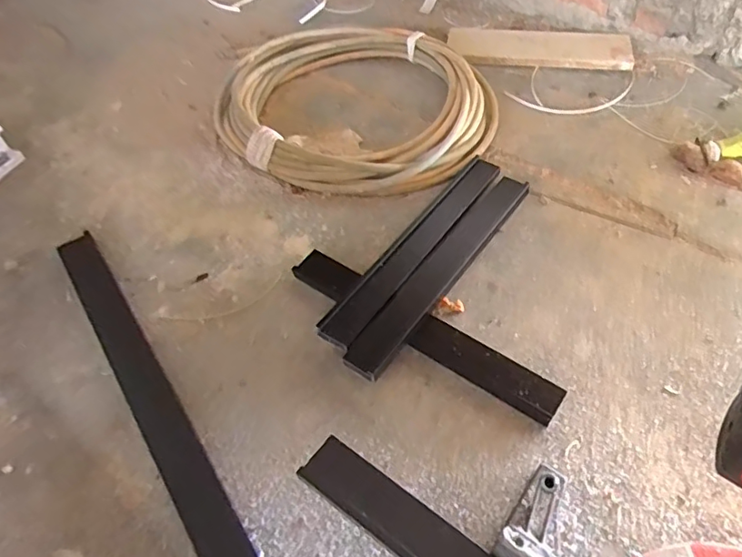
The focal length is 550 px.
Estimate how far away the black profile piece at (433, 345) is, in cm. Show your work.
Endpoints: (301, 262), (557, 410)
True span ~ 36.9 cm
Span in the image = sqrt((557 - 301)**2 + (410 - 262)**2) = 296 px
Distance = focal length * true span / span in the image = 550 * 36.9 / 296 = 68.6 cm
